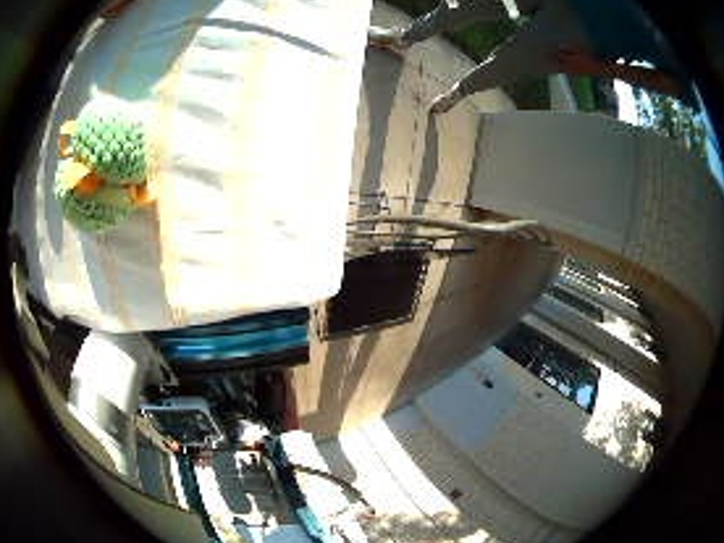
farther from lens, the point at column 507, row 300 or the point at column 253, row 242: The point at column 507, row 300
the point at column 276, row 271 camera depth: 0.16 m
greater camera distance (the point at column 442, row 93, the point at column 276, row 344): The point at column 442, row 93
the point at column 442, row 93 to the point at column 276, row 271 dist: 1.41 m
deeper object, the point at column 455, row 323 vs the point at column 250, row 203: The point at column 455, row 323
